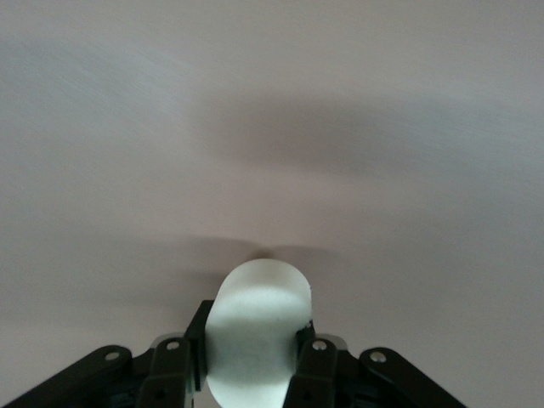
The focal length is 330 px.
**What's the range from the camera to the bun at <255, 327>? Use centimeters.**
12.7 centimeters

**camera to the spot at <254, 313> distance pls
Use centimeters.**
12.7 centimeters

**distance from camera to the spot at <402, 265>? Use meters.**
0.173 meters

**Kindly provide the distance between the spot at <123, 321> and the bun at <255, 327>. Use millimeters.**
91 millimeters

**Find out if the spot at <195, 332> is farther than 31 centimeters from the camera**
no

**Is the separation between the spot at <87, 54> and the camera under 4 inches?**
no

